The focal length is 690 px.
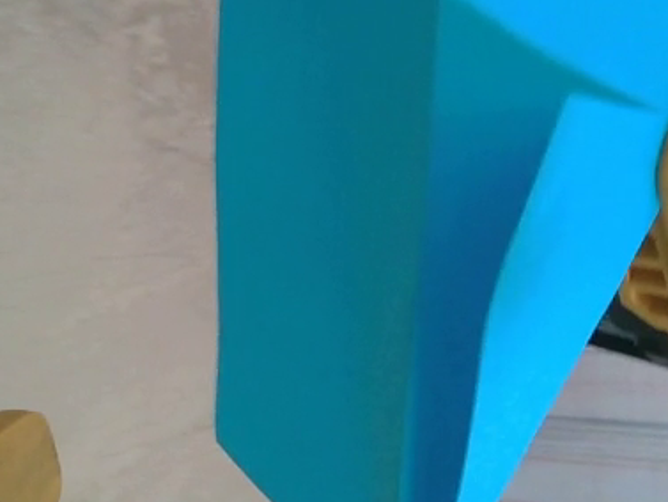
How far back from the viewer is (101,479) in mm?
302

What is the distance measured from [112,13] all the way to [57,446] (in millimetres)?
180

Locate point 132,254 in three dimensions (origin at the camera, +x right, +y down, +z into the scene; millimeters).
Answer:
(-89, 1, 316)

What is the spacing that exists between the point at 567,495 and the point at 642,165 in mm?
705

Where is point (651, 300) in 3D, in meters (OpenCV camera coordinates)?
(0.086, 0.013, 0.183)

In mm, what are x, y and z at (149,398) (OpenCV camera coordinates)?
(-83, 66, 327)

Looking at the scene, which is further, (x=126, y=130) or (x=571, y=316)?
(x=126, y=130)

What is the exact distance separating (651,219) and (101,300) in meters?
0.227

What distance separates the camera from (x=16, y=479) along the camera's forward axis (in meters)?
0.092

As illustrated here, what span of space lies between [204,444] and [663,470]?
546 mm

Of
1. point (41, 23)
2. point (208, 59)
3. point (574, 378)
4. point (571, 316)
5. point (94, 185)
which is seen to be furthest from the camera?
point (574, 378)

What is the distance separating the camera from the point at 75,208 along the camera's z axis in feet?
0.937

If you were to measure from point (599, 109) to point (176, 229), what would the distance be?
257mm

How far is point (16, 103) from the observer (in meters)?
0.259

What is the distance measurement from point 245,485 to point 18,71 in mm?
249

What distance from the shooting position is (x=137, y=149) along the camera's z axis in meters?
0.318

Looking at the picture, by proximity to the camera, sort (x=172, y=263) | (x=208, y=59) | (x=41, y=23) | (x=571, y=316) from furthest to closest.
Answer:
1. (x=208, y=59)
2. (x=172, y=263)
3. (x=41, y=23)
4. (x=571, y=316)

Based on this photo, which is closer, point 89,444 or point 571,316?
point 571,316

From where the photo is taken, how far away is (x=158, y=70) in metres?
0.329

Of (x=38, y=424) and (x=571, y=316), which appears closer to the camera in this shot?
(x=38, y=424)

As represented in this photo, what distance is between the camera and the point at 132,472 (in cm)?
31.7

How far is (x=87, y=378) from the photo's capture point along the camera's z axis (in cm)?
29.4

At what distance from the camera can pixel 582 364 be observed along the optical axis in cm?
72.5
